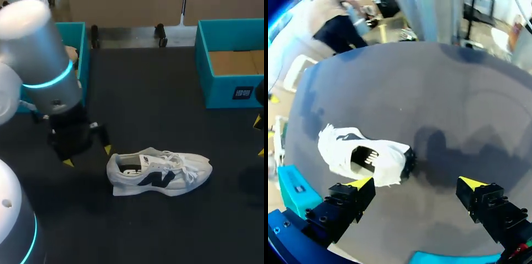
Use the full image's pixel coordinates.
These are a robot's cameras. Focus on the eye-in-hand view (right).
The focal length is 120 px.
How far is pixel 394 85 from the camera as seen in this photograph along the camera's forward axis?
0.966ft

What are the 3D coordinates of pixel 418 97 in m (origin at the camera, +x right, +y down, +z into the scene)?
(0.043, -0.083, 0.268)

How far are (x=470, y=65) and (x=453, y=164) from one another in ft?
0.87

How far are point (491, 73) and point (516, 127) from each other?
0.16 meters

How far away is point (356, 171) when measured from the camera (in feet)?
0.66

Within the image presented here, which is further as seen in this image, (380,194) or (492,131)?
(380,194)

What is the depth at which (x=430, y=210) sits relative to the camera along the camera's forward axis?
22.4 cm

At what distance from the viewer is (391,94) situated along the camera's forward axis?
0.960 ft

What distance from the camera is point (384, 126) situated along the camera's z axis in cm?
28.7

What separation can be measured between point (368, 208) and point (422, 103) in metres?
0.32

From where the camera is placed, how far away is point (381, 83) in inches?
12.15

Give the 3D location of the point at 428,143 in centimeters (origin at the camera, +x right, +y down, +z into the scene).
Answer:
(6.3, 2.5, 24.8)

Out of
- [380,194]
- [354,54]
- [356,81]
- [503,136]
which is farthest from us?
[354,54]

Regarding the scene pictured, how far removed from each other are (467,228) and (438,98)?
0.34 metres

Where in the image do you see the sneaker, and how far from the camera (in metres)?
[365, 157], 0.220 metres

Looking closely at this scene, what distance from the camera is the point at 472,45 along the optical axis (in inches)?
24.14

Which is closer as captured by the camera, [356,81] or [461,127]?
[461,127]

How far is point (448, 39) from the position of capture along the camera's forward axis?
489mm
